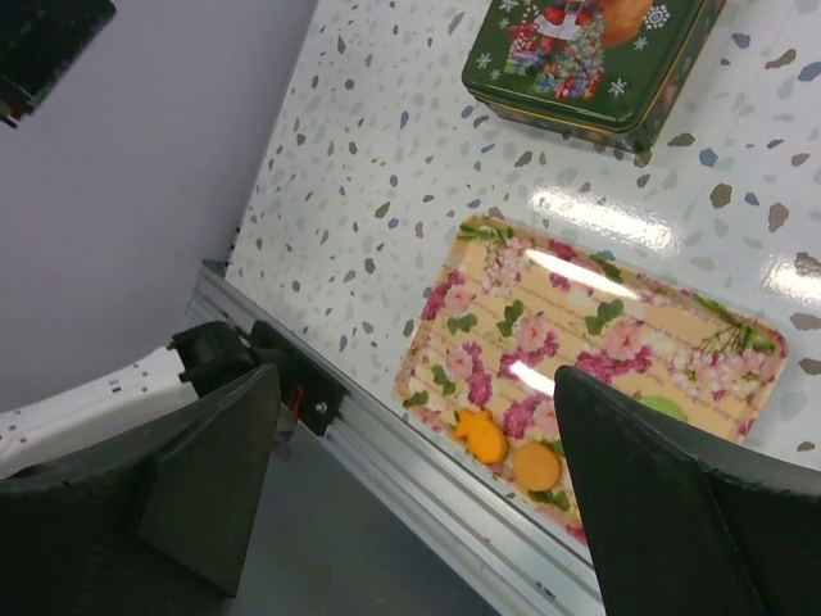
[INFO] the lid at x=588, y=63 lateral offset from the gripper axis (inches; count right as positive): +5.1
[INFO] remaining stroke from the fingertips to the lid at x=588, y=63 (inches): 12.4
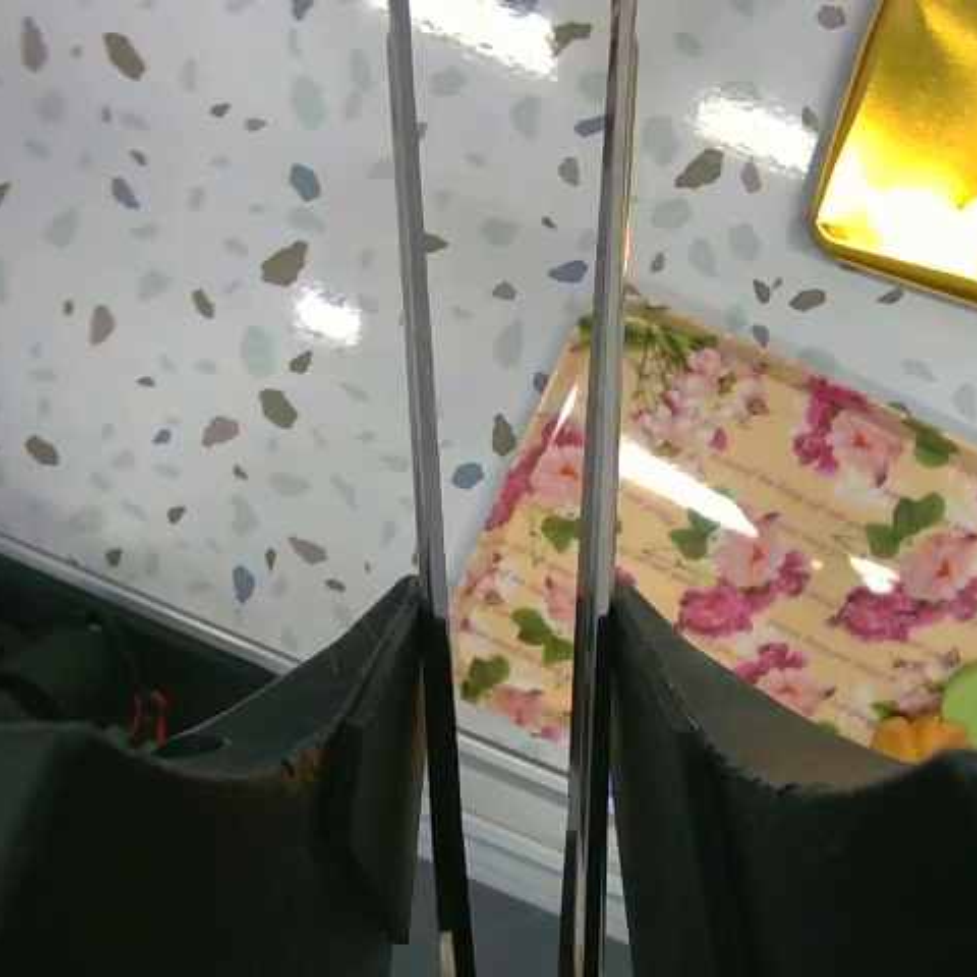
[INFO] the tray at x=819, y=538 lateral offset from the gripper axis (inches; positive means right): +5.2
[INFO] remaining stroke from the fingertips to the tray at x=819, y=538 (inches): 5.2
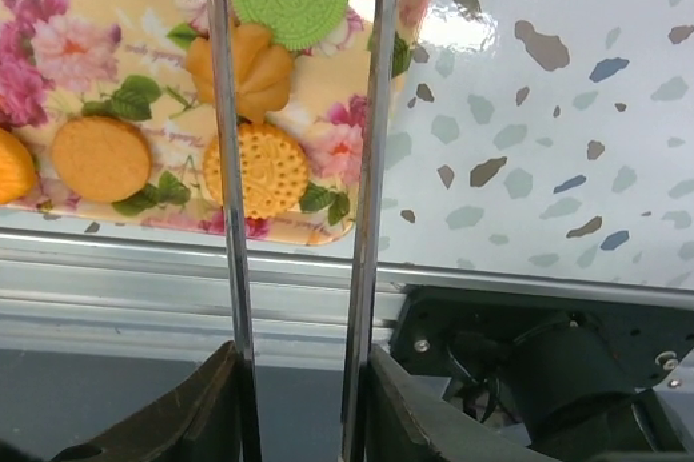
[INFO] the tray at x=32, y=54 lateral offset from the gripper axis (inches; count right as positive): -4.3
[INFO] remaining stroke from the fingertips to the tray (inches): 4.9
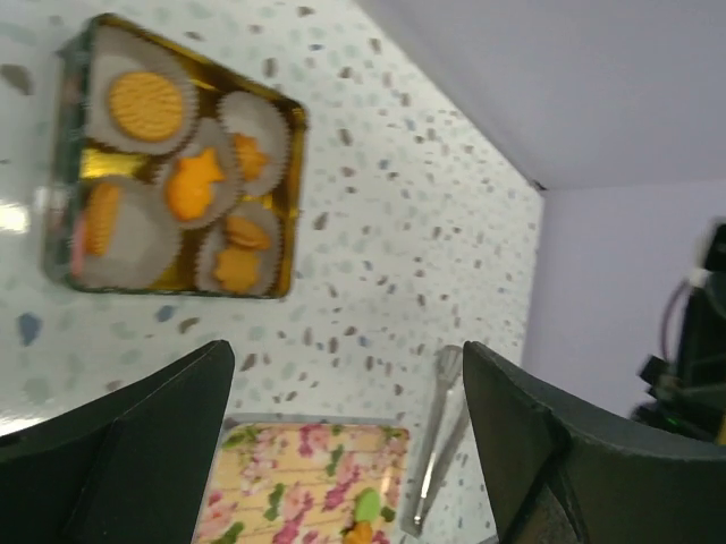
[INFO] the paper cup at x=121, y=53 lateral offset from the gripper axis (inches; count right as positive): -6.3
[INFO] remaining stroke from the fingertips to the paper cup at x=121, y=53 (inches): 9.1
